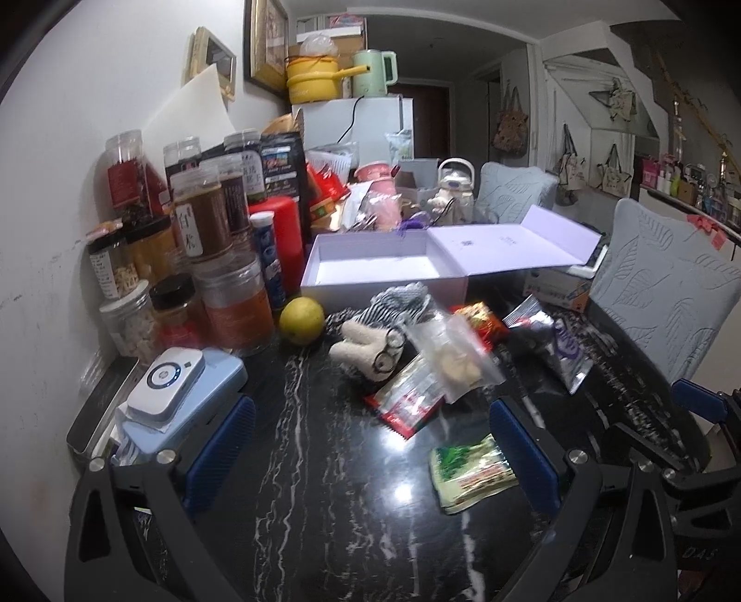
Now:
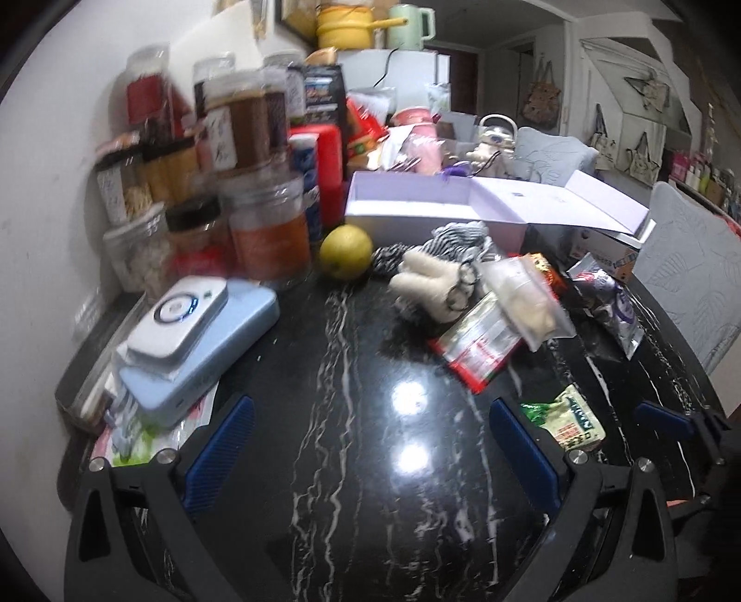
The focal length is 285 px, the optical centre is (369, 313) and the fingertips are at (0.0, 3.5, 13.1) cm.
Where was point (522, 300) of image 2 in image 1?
[444, 357]
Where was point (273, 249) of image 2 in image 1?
[239, 323]
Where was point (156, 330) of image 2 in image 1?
[149, 393]
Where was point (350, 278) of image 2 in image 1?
[305, 343]
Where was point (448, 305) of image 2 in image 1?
[375, 368]
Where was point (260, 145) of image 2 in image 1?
[221, 232]
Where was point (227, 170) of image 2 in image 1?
[196, 256]
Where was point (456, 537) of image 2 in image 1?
[381, 555]
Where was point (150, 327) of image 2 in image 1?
[144, 390]
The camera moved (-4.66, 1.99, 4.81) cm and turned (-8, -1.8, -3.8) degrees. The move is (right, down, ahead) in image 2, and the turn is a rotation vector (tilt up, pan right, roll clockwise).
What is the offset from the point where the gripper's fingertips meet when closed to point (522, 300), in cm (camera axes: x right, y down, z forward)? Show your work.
Match in image 1: (444, 357)
Lens distortion: too large to triangulate
Depth ~ 20.3 cm
Right of the camera ~ 12.2 cm
Down from the camera ~ -1.0 cm
From the fingertips = (right, down, depth) - fingertips = (12.2, -1.0, 20.3) - (0.0, 3.5, 13.1) = (12.2, -4.5, 7.2) cm
Between the fingers? no
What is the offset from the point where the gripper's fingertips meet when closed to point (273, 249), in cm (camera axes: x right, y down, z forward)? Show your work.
Match in image 1: (239, 323)
Lens distortion: too large to triangulate
Depth ~ 26.0 cm
Right of the camera ~ -9.3 cm
Down from the camera ~ -6.1 cm
From the fingertips = (right, down, depth) - fingertips = (-9.3, -6.1, 26.0) - (0.0, 3.5, 13.1) = (-9.3, -9.6, 12.9) cm
Between the fingers? no
